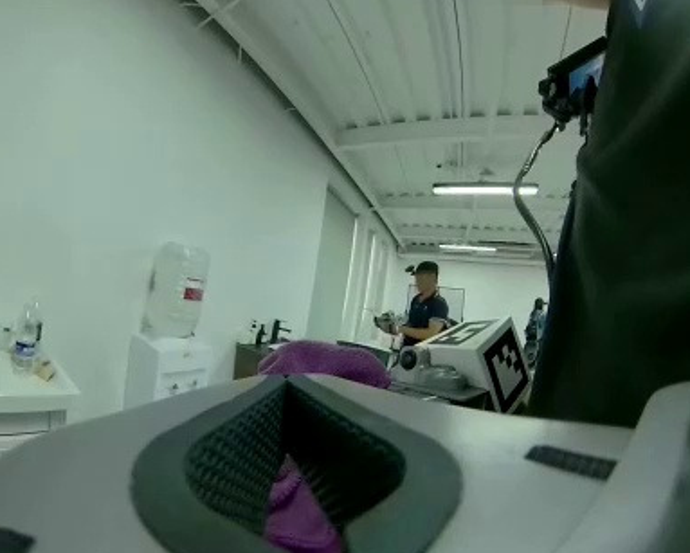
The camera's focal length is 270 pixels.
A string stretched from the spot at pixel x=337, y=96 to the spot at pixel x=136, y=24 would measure 176.2 centimeters.
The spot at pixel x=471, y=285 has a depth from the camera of 532.5 centimeters.
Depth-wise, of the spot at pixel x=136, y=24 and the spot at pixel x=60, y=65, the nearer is the spot at pixel x=60, y=65.
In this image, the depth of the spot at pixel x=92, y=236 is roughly 85.4 centimeters.
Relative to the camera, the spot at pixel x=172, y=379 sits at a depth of 103.3 centimeters.
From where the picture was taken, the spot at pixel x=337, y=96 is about 217.7 centimeters away.
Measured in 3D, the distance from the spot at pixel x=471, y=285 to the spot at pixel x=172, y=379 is 537.6 centimeters.
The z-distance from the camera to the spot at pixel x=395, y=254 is 537.4 centimeters.
